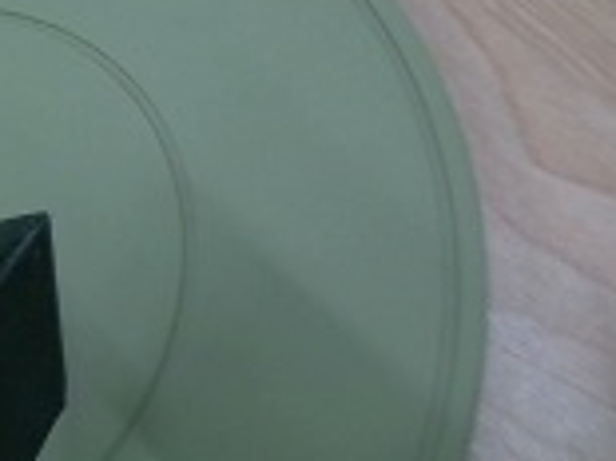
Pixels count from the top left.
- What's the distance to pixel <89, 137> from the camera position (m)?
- 0.128 meters
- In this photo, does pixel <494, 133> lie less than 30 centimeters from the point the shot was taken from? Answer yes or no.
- yes
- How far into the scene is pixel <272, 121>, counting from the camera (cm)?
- 12.7 centimeters
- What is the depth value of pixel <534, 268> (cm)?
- 12.7 centimeters
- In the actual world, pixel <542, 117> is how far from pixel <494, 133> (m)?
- 0.008 meters
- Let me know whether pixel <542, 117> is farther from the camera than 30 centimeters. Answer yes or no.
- no
